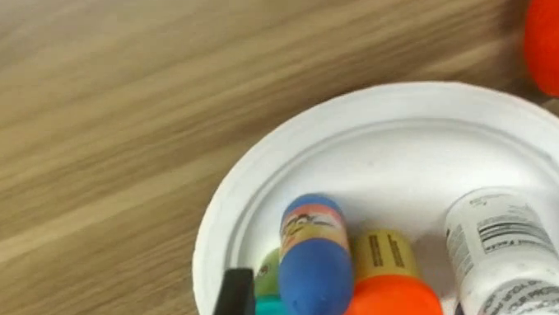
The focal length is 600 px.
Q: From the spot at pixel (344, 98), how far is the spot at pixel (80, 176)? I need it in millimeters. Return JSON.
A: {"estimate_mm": 140}
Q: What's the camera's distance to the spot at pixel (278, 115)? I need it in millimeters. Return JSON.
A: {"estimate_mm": 287}
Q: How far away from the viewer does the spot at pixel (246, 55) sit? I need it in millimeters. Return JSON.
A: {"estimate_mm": 275}
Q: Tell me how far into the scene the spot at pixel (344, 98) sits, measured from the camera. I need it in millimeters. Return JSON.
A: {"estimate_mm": 263}
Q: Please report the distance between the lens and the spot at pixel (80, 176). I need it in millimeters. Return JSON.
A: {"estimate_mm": 308}
